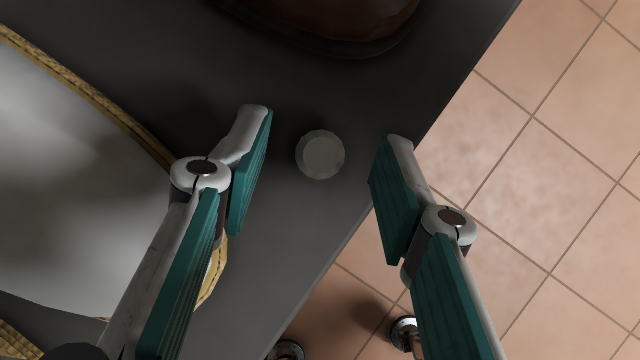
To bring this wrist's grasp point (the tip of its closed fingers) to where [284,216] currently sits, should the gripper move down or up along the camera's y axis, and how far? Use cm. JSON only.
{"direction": "down", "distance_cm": 2.3}

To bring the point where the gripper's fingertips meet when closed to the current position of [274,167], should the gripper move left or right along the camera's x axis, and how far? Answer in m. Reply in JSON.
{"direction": "left", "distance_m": 0.022}

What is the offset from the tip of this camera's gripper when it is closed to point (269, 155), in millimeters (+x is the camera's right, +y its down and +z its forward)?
(-25, -6, 37)

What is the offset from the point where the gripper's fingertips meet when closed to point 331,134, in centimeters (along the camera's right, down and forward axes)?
(0.4, -1.4, 2.0)

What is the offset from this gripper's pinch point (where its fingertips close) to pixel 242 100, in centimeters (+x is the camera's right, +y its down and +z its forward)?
(-3.7, -3.2, 3.4)

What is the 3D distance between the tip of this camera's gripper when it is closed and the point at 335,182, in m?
0.042

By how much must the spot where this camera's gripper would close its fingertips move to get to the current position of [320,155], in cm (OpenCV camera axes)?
(0.0, -0.5, 1.7)

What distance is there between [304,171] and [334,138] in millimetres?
20

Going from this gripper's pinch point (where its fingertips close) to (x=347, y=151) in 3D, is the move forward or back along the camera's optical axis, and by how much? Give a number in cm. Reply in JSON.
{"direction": "forward", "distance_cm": 4.0}

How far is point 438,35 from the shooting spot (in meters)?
0.210

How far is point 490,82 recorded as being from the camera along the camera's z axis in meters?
1.110

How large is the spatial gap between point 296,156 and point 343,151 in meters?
0.021

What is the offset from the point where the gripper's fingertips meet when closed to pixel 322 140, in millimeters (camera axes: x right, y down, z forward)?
(0, -11, 16)

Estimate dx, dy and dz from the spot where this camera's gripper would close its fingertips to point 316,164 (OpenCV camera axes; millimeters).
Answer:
(-2, -1, 17)

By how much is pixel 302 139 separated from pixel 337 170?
0.021 metres

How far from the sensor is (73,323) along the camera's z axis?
211 mm

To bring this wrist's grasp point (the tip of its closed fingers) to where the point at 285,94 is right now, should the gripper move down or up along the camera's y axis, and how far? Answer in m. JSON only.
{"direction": "up", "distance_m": 0.035}

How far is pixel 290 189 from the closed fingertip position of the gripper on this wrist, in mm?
44

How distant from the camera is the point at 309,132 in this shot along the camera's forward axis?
0.632 feet

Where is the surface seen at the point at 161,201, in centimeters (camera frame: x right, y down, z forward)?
(-6.4, 0.9, 17.6)
